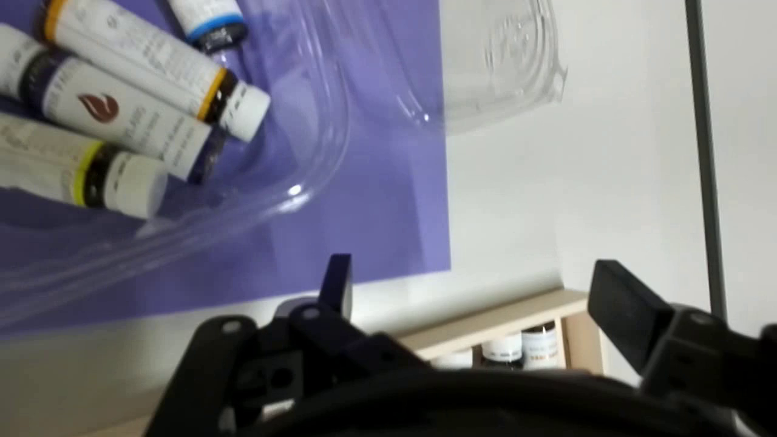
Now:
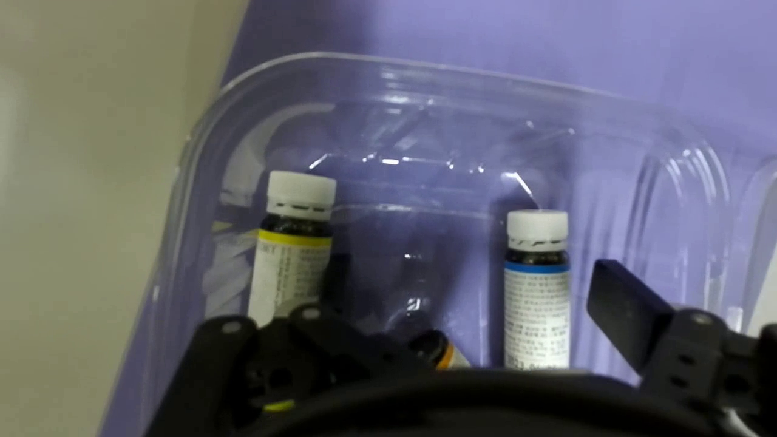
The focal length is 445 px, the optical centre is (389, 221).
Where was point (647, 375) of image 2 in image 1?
on the gripper
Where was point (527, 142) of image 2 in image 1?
out of view
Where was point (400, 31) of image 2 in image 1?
out of view
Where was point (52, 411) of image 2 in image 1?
out of view
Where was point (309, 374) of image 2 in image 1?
on the gripper
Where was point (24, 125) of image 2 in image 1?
out of view
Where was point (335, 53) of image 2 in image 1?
out of view
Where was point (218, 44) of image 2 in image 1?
out of view
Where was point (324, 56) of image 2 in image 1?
out of view
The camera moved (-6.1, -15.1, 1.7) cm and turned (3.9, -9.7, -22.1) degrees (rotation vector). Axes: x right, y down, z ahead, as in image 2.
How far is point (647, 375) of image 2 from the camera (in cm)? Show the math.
Same point in image 1: it moves with the camera, so can't triangulate
Depth by eye ~ 8.7 cm
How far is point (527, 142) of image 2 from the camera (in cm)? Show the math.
Same point in image 1: out of view, so can't triangulate
Depth by eye ~ 18.9 cm
